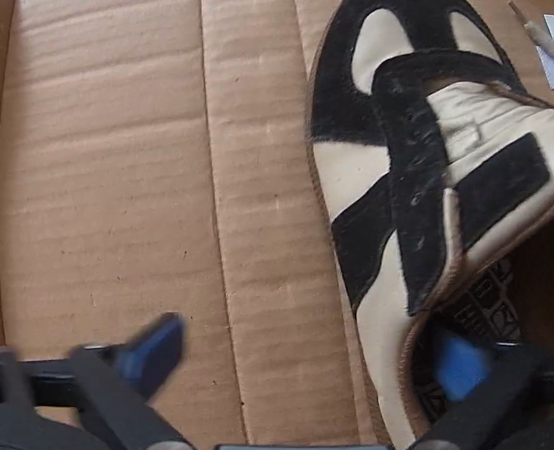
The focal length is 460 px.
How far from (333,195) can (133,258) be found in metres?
0.102

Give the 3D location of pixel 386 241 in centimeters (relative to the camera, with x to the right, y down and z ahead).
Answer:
(3.3, 0.5, 13.6)

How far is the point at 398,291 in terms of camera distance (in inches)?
4.87

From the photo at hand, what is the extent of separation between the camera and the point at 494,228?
0.337ft

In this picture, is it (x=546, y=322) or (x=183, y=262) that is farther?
(x=183, y=262)

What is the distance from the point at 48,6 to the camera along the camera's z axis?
23.1 cm

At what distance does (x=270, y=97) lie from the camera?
0.725 feet

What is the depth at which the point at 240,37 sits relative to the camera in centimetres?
22.7

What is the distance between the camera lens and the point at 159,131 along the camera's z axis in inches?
8.64

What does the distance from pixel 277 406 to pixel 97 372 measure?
0.128 meters

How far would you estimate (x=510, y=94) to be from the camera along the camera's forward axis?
145mm

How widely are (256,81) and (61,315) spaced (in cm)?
15.3

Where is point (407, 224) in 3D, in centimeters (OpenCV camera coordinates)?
(3.7, 0.0, 12.7)

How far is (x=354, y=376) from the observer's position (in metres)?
0.200

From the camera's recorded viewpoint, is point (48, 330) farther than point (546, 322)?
Yes

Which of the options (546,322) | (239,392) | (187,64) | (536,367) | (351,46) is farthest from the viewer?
(187,64)

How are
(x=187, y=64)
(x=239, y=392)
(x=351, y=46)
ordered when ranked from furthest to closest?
(x=187, y=64) → (x=239, y=392) → (x=351, y=46)

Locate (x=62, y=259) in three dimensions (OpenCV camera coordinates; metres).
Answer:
(-0.108, 0.018, 0.211)

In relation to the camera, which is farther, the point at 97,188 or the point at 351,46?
the point at 97,188

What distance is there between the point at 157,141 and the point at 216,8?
0.082 meters

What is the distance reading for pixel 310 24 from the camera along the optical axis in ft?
0.745

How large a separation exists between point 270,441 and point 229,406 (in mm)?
26

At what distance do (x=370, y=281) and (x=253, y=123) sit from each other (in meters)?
0.112
